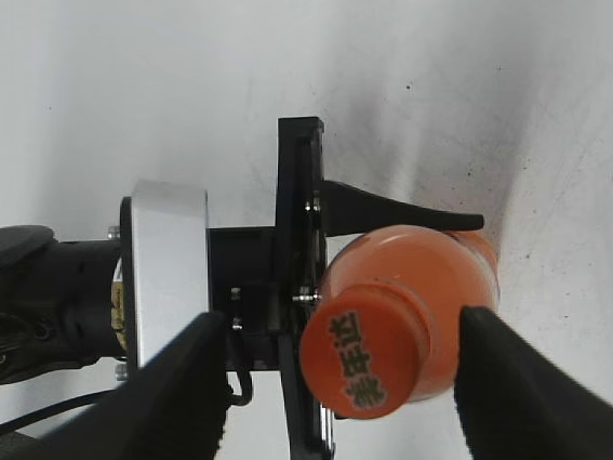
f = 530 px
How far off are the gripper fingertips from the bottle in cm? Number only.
1.1
